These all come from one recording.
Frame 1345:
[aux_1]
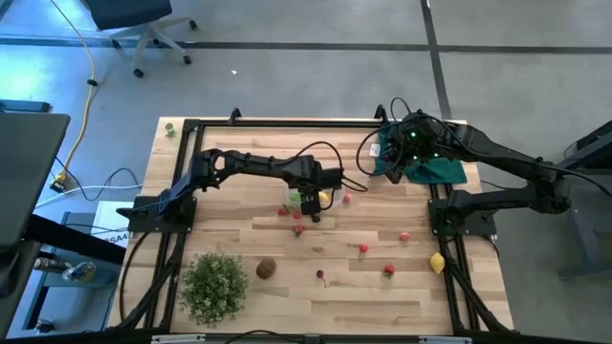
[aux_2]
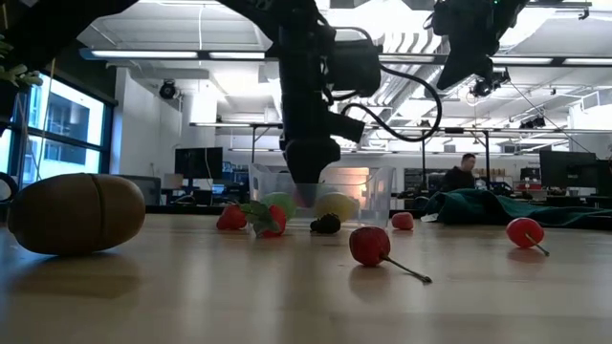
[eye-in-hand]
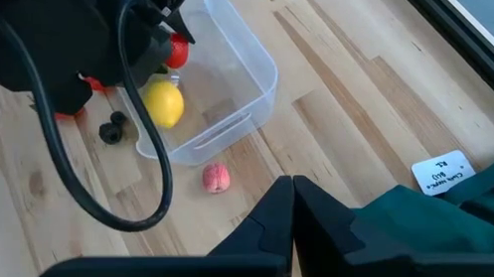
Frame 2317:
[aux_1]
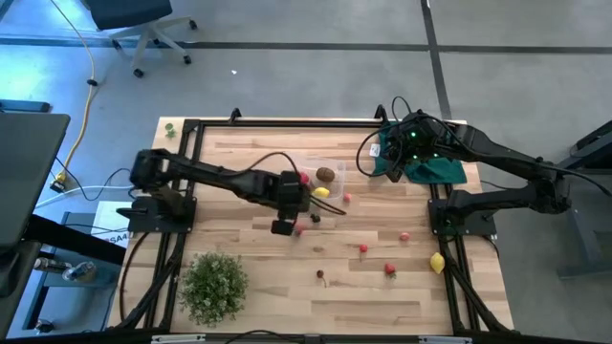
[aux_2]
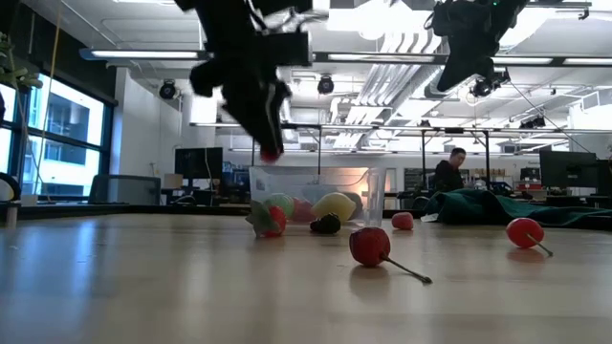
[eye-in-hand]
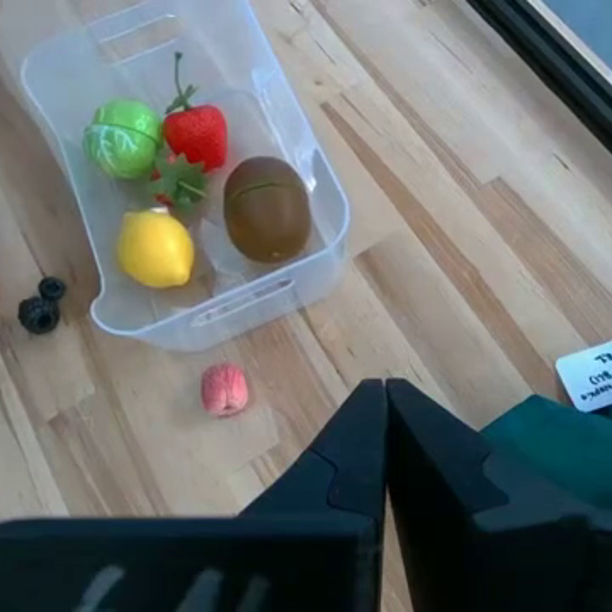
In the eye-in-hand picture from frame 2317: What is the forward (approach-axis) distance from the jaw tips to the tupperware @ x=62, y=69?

341 mm

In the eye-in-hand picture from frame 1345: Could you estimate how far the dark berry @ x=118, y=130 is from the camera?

363 mm

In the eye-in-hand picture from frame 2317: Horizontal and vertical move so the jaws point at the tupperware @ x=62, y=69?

209 mm left, 79 mm up

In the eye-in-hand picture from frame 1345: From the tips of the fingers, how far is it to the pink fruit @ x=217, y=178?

229 mm

